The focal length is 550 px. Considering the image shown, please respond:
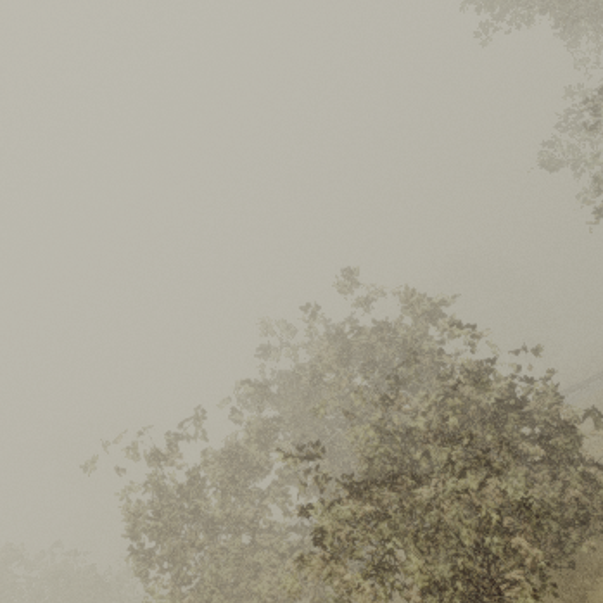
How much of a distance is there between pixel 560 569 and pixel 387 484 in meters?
4.37

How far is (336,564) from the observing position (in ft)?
21.2

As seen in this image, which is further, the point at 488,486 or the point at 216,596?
the point at 216,596

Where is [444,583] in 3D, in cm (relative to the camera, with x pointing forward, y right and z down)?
(687, 183, 353)

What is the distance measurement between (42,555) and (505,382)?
1016 inches

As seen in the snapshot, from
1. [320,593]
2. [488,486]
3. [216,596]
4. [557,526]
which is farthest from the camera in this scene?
[320,593]

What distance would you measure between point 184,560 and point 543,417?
7140 mm

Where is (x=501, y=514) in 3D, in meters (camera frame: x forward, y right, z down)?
(6.88, 2.57, 2.70)

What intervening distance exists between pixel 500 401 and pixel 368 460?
7.71ft

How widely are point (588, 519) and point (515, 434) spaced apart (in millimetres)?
2139

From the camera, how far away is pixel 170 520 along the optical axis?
35.8 ft

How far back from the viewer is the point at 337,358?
13.1 metres

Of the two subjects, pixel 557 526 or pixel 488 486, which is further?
pixel 557 526

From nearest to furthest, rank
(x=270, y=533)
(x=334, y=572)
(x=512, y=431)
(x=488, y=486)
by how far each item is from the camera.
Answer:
(x=334, y=572) < (x=488, y=486) < (x=512, y=431) < (x=270, y=533)

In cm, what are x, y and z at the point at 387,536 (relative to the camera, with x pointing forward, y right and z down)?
(693, 112, 294)

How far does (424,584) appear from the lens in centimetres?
597

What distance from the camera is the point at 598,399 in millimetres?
22878

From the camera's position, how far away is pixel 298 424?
49.1 ft

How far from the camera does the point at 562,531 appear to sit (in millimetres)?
8825

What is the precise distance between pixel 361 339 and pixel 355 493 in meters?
5.82

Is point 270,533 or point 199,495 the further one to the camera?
point 270,533
